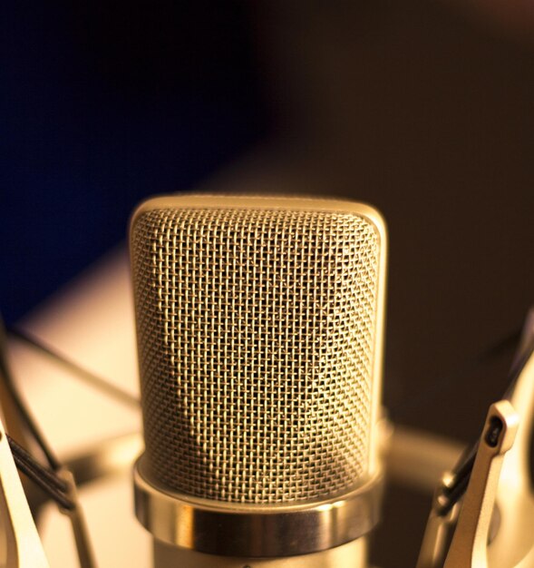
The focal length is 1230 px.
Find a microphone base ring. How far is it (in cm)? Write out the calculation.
Pixel: (255, 520)
Endpoints: (137, 516), (376, 522)
Size in the image = sqrt((376 - 137)^2 + (522 - 516)^2) = 239 px
True size ≈ 5.0 cm
Depth = focal length * true size / size in the image = 1230 * 5.0 / 239 = 25.7 cm
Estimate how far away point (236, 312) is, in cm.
24.8
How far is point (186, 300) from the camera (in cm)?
25.1
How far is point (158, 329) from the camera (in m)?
0.257
